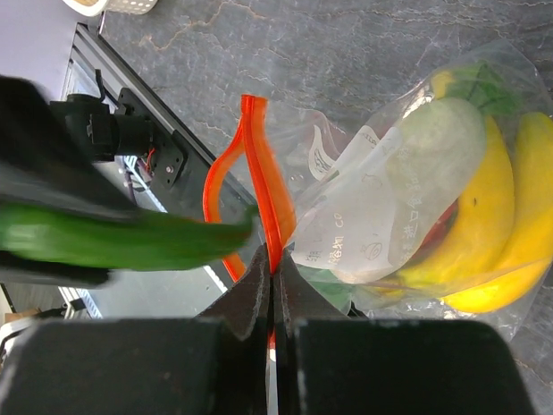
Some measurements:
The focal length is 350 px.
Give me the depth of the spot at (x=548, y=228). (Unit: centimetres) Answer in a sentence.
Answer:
From the lens, the spot at (x=548, y=228) is about 22 centimetres away.
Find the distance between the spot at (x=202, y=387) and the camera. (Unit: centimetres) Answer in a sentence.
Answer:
The camera is separated from the spot at (x=202, y=387) by 3 centimetres.
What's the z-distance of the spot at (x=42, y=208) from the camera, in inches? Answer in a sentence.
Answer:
In camera coordinates, the spot at (x=42, y=208) has a depth of 5 inches.
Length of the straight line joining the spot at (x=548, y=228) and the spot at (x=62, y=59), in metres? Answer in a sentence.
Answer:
Taking depth into account, the spot at (x=548, y=228) and the spot at (x=62, y=59) are 0.84 metres apart.
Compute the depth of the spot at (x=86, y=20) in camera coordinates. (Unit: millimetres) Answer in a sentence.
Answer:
The distance between the lens and the spot at (x=86, y=20) is 664 millimetres.
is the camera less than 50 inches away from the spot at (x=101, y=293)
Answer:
Yes
